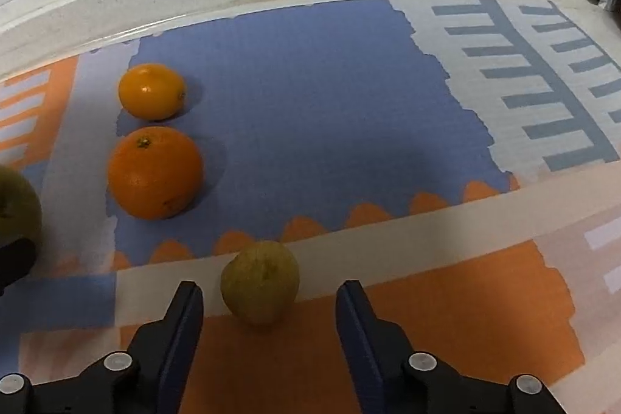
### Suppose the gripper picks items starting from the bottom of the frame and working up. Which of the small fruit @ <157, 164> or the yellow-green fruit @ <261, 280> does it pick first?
the yellow-green fruit

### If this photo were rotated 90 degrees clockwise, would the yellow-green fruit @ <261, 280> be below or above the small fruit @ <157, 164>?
below

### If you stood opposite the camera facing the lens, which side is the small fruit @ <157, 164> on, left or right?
right

